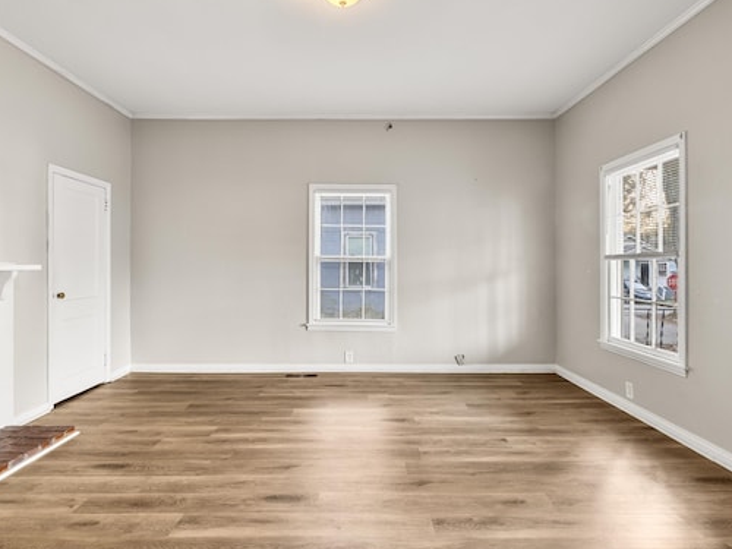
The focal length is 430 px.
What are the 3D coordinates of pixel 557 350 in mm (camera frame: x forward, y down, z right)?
(4769, 848, 2142)

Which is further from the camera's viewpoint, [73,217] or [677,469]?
[73,217]

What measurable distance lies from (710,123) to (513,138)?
2.32 metres

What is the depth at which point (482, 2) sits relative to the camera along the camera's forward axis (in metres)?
2.68

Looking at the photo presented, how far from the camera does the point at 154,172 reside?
16.1 ft

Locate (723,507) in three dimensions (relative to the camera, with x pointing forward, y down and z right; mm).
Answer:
(2097, 1155, 1781)

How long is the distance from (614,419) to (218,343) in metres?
3.93

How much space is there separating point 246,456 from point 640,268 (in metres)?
3.24

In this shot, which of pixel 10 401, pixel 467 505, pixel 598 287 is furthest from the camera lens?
pixel 598 287

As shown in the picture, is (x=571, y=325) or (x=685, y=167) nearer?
(x=685, y=167)

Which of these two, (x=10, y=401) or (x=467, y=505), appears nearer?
(x=467, y=505)

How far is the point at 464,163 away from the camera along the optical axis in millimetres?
4803

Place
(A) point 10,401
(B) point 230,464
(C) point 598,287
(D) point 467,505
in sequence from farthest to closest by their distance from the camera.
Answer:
1. (C) point 598,287
2. (A) point 10,401
3. (B) point 230,464
4. (D) point 467,505

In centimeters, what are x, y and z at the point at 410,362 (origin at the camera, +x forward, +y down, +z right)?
(485, 98, 51)

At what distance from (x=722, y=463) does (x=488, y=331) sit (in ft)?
8.07

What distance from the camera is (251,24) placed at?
118 inches

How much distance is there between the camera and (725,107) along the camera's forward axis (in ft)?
8.17

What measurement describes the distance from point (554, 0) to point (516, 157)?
223 centimetres

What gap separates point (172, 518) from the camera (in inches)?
83.0

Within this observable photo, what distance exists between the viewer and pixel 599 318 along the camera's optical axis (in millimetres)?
3914

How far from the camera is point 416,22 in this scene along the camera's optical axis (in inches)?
115

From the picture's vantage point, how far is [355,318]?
16.1 ft

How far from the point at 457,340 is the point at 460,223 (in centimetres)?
131
